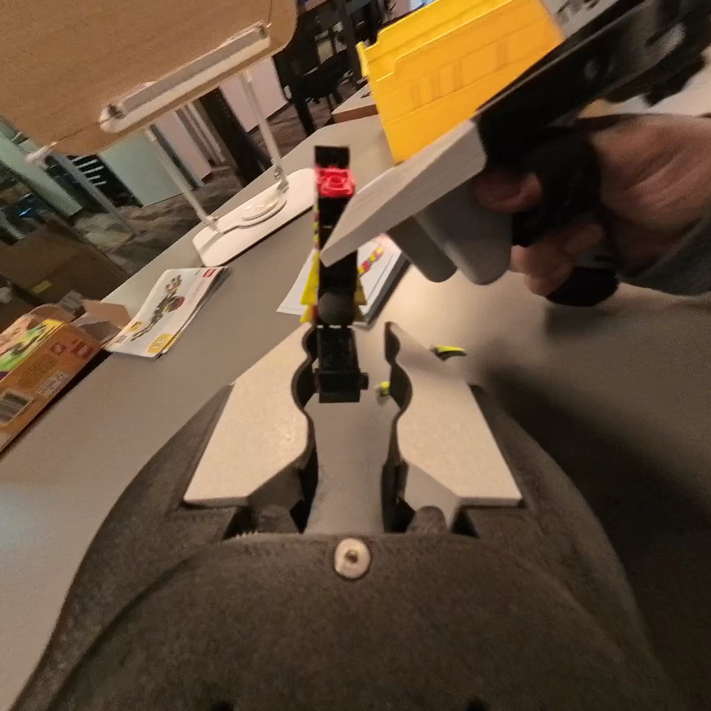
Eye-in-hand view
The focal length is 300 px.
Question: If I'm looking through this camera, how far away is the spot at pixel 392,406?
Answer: Approximately 18.5 centimetres.

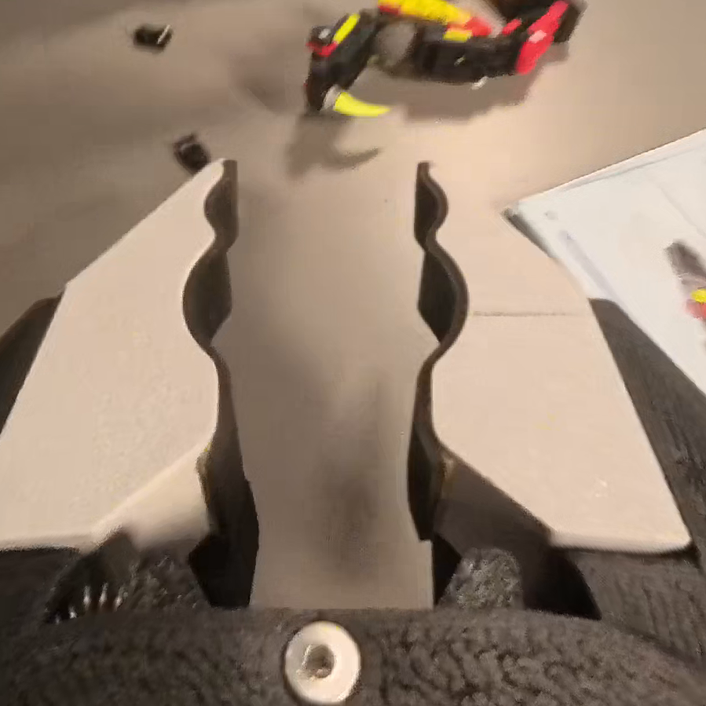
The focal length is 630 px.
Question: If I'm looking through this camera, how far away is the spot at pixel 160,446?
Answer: Approximately 7.5 centimetres.

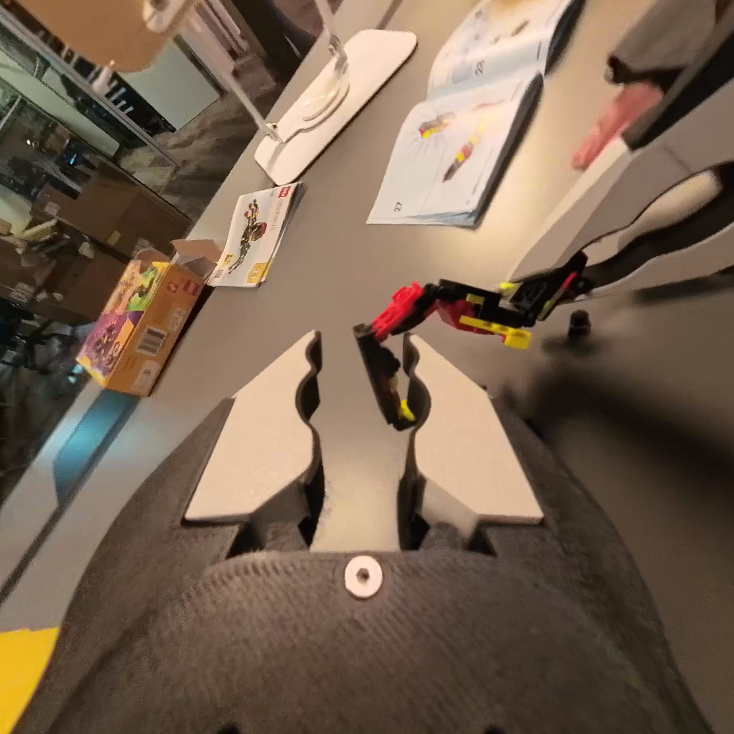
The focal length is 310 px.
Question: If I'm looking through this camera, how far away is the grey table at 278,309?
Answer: Approximately 30.3 centimetres.

